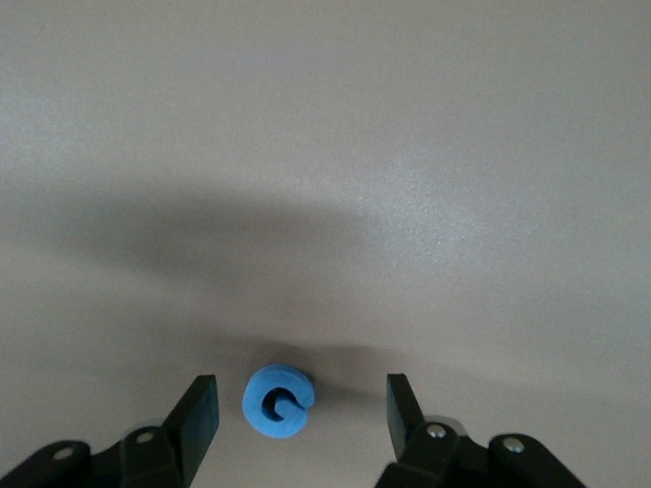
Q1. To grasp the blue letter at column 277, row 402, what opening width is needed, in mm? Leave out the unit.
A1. 30

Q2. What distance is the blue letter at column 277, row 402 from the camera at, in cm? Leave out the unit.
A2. 17.7

